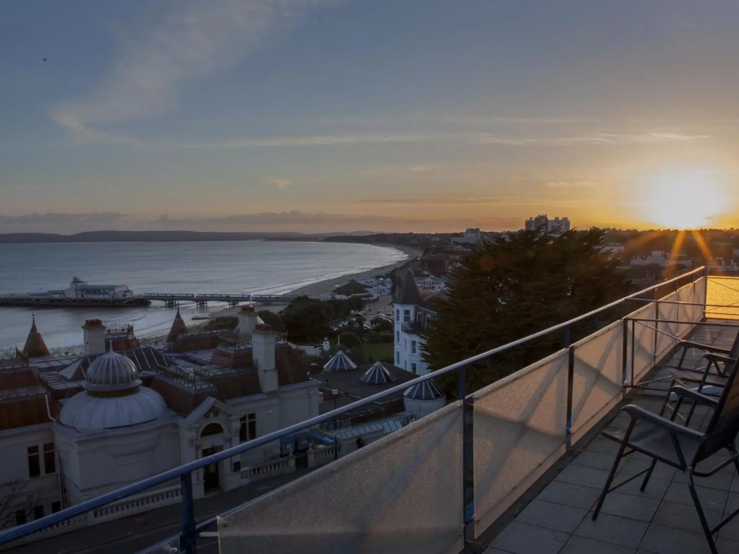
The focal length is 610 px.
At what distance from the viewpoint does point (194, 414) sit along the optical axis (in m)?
18.4

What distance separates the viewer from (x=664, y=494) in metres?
3.47

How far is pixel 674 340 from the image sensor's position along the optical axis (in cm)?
689

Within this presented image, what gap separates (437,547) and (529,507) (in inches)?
34.3

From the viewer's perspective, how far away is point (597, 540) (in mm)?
2972

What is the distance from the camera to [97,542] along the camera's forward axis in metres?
14.2

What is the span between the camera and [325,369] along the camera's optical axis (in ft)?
105

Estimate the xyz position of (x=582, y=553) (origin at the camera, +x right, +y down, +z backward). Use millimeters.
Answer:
(1012, 1317, -2858)

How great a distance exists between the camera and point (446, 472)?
106 inches

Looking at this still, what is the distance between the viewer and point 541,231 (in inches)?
676

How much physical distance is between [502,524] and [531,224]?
53.2 ft

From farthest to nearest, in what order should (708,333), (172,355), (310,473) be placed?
(172,355), (708,333), (310,473)

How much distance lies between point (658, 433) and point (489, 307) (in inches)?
499

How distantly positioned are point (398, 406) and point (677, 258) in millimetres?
18341

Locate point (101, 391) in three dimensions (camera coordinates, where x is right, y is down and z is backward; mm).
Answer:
(-7878, 3381, -17813)

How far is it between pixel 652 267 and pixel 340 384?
592 inches

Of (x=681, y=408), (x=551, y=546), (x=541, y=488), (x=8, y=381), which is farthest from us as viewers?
(x=8, y=381)

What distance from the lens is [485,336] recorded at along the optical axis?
1523cm

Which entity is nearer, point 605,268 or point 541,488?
point 541,488

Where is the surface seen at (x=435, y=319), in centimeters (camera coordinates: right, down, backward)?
(187, 121, -1714)

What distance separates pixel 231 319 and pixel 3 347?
19.8 metres

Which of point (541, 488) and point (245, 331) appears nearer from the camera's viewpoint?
point (541, 488)

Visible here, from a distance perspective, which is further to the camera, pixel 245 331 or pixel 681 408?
pixel 245 331
